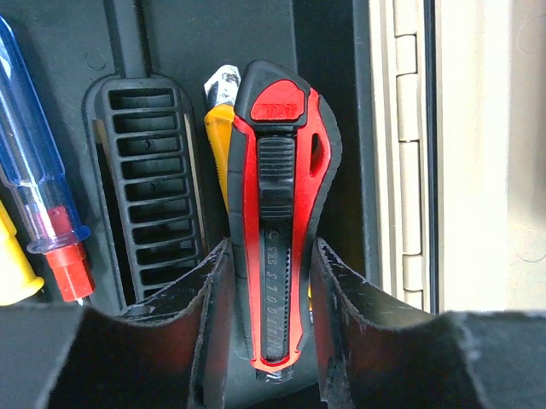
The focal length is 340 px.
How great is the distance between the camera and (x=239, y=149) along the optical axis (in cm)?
11.0

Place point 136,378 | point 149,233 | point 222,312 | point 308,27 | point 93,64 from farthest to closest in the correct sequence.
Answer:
point 308,27, point 93,64, point 149,233, point 222,312, point 136,378

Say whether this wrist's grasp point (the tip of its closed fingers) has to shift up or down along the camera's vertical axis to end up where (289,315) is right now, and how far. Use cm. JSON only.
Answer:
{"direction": "down", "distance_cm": 3.0}

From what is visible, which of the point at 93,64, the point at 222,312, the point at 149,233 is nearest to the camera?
the point at 222,312

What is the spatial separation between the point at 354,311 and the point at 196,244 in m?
0.076

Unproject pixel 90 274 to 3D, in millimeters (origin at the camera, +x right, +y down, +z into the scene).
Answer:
(-85, 31, 150)

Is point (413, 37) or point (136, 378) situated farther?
point (413, 37)

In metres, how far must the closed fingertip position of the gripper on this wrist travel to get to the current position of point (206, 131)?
0.071

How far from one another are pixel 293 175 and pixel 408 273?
9.6 cm

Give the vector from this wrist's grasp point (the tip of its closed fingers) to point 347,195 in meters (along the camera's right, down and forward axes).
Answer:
(0.038, -0.025, 0.022)

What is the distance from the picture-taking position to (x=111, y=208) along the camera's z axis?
149mm

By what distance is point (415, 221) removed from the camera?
16.6 cm

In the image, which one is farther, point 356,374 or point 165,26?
point 165,26

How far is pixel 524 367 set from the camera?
0.030 metres

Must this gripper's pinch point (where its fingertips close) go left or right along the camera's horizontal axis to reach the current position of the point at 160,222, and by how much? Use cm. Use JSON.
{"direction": "left", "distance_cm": 4.1}

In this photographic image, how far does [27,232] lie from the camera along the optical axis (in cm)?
14.0

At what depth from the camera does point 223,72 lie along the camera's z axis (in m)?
0.166

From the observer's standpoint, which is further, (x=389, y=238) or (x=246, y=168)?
(x=389, y=238)

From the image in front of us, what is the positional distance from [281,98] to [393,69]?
0.254ft

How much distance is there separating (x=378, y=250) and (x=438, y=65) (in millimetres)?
91

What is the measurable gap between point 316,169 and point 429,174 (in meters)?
0.073

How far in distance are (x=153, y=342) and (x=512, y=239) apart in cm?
18.1

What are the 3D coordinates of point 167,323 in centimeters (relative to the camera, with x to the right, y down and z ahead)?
(-1.9, 2.0, 5.6)

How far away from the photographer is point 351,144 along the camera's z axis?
0.533ft

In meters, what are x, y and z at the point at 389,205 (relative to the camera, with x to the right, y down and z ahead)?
(0.055, 0.000, 0.166)

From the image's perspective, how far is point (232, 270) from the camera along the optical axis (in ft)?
0.416

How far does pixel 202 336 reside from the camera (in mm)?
77
